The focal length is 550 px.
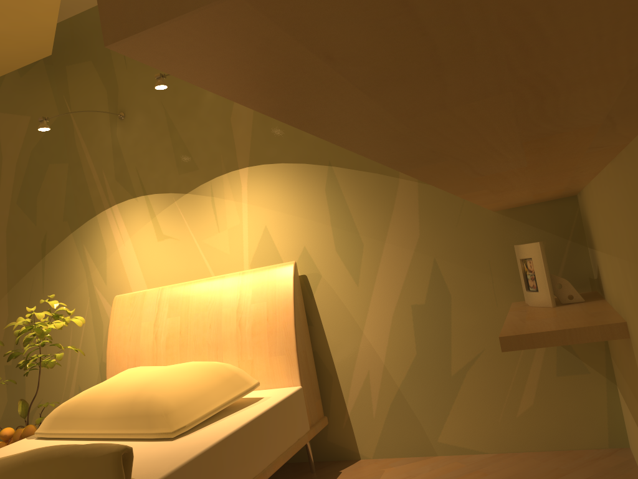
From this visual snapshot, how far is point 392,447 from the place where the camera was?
7.64 feet

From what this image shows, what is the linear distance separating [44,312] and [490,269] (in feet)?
6.09

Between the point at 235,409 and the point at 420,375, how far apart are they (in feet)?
2.53

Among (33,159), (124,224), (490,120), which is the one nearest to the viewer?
(490,120)

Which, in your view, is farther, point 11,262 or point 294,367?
point 11,262

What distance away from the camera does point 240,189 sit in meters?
2.58

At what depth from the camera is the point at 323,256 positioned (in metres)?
2.43

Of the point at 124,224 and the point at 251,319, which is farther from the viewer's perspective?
the point at 124,224

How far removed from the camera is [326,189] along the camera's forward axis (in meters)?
2.42

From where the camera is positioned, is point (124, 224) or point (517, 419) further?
point (124, 224)

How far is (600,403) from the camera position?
203 cm

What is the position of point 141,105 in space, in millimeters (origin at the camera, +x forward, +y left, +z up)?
(2787, 894, 674)

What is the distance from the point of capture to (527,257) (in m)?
1.90

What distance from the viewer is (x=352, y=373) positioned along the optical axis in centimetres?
239

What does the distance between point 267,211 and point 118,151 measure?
0.92 metres

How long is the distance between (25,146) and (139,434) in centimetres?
201

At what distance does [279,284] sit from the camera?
240 cm

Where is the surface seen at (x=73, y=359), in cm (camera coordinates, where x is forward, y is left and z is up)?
(298, 133, -65)

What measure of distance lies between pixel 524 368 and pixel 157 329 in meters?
1.62

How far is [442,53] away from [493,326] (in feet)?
6.60

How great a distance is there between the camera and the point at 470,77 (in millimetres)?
363

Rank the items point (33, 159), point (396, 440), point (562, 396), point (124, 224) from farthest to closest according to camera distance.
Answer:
point (33, 159)
point (124, 224)
point (396, 440)
point (562, 396)

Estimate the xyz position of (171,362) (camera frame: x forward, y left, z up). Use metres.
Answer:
(2.51, 0.67, -0.56)
